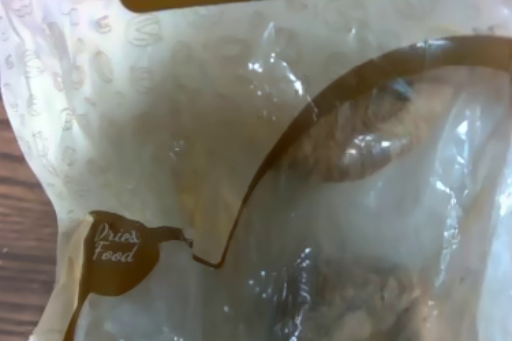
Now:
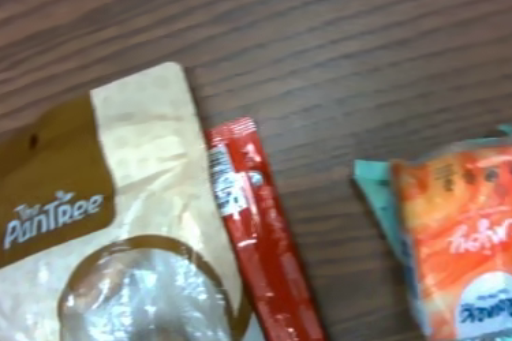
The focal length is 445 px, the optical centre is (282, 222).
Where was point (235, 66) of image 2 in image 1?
out of view
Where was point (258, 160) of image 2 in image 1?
out of view
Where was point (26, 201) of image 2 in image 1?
out of view
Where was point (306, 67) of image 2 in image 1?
out of view
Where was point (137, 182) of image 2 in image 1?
out of view
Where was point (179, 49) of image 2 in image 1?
out of view
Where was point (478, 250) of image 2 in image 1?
out of view
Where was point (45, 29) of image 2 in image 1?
out of view
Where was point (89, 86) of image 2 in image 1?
out of view
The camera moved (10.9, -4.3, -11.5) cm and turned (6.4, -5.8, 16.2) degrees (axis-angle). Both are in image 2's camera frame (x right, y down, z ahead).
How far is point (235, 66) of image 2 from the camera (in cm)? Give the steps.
Same point in image 1: out of view, so can't triangulate
Estimated depth ≈ 21.7 cm
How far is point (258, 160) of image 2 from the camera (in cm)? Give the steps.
Same point in image 1: out of view, so can't triangulate
Estimated depth ≈ 21.4 cm
